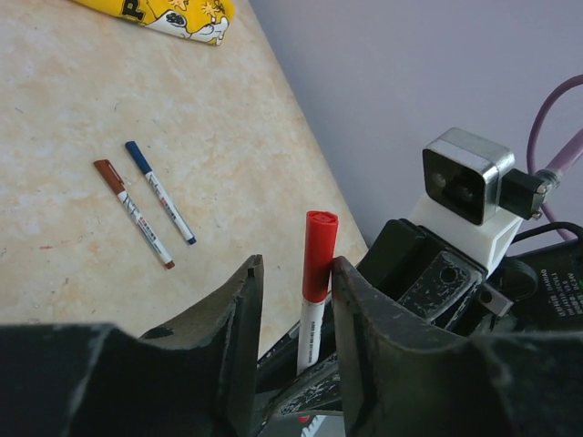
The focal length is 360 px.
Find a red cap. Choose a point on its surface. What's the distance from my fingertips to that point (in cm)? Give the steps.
Where the fingertips would meet: at (298, 265), depth ~ 14.9 cm
Red cap: at (321, 223), depth ~ 12.9 cm
Ahead = object depth - fingertip depth = 12.9 - 14.9 = -2.0 cm
Right of the fingertips ~ 0.8 cm
Down from the fingertips ~ -1.8 cm
Total distance = sqrt(ahead**2 + right**2 + down**2) = sqrt((-2.0)**2 + 0.8**2 + (-1.8)**2) = 2.8 cm
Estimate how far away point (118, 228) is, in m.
0.38
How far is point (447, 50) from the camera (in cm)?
63.3
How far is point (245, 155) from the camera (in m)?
0.58
